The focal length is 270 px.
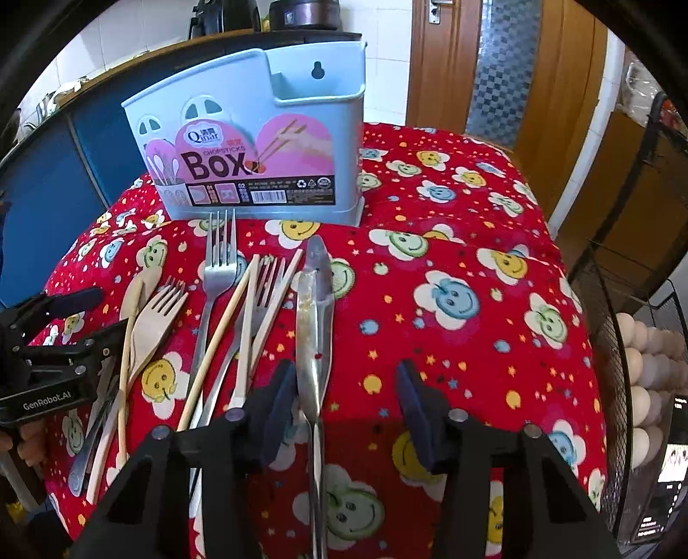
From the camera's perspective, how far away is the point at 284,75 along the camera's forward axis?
141 mm

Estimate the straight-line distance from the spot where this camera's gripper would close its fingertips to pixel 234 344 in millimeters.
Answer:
63

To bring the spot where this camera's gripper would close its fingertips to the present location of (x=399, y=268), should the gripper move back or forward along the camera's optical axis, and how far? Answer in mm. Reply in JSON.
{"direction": "forward", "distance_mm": 25}

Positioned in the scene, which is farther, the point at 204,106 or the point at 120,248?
the point at 120,248

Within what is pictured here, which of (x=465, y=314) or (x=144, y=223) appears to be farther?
(x=144, y=223)

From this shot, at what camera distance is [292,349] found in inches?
5.23

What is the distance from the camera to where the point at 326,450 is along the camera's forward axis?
10.2 centimetres

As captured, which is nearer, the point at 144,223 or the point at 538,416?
the point at 538,416

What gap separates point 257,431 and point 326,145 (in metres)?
0.150

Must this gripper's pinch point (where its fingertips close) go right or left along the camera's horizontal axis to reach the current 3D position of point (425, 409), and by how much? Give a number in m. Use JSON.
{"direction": "right", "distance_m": 0.026}

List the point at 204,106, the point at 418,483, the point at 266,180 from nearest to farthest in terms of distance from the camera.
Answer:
1. the point at 418,483
2. the point at 204,106
3. the point at 266,180

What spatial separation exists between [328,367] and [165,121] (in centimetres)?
19.6

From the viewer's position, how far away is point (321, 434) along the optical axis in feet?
0.346

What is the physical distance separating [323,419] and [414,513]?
61 millimetres

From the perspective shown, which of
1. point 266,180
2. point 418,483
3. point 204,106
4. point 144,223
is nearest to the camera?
point 418,483

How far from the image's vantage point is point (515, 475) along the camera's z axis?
0.054 m

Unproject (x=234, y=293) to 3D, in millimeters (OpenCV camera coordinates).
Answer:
(-67, -3, 150)

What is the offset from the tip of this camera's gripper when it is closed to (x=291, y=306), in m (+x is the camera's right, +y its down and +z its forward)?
(-0.032, -0.032, 0.019)

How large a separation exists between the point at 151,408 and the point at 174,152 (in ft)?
0.570

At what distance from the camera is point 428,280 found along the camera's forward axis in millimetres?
150

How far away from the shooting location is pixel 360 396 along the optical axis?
11.7 cm

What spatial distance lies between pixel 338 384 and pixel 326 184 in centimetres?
12.3

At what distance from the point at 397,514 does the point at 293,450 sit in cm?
5.5

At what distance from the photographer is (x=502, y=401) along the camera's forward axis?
10.6 centimetres

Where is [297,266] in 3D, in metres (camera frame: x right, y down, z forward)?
(-0.030, -0.020, 0.164)

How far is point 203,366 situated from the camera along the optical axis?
0.407ft

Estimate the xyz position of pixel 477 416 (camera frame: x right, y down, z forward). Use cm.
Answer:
(6.2, 5.5, 10.4)
